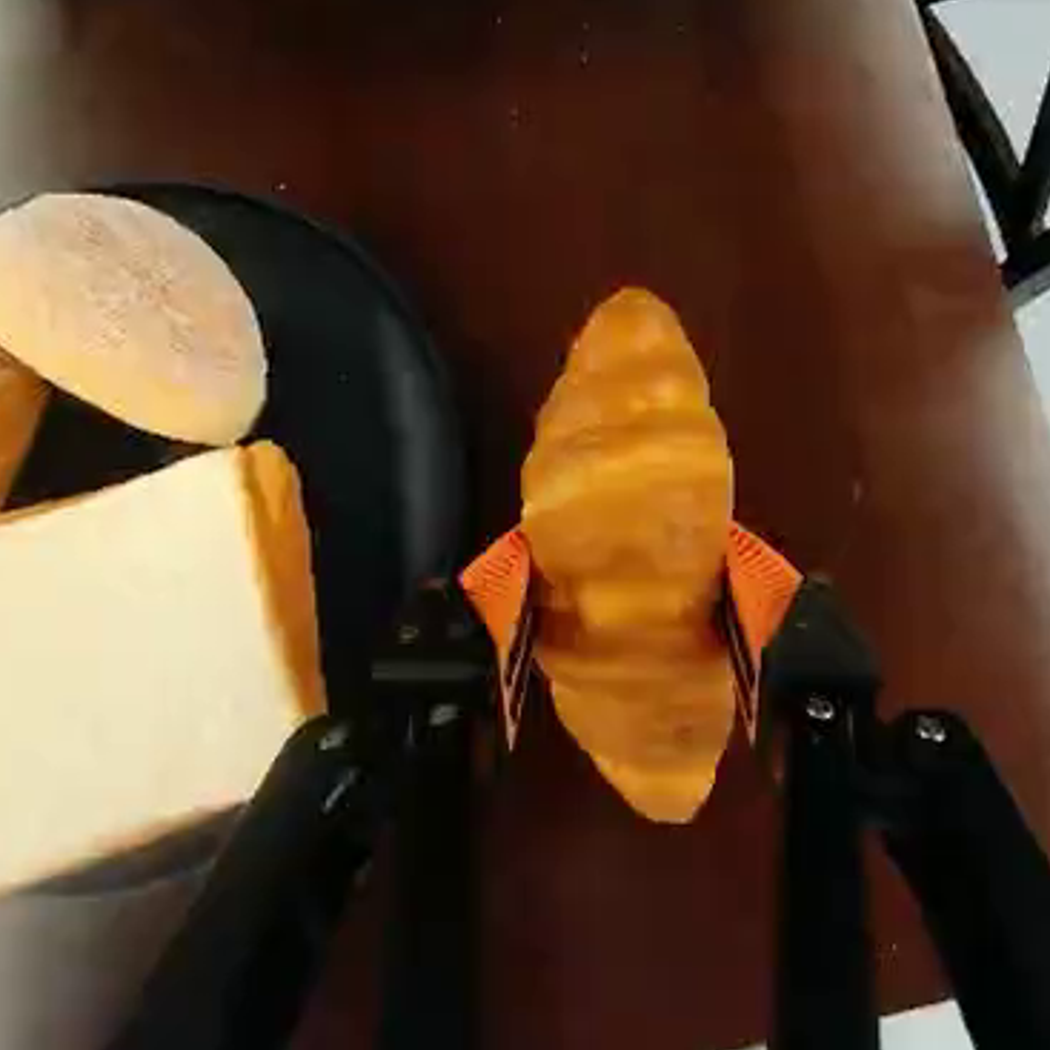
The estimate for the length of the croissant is 13.7cm.
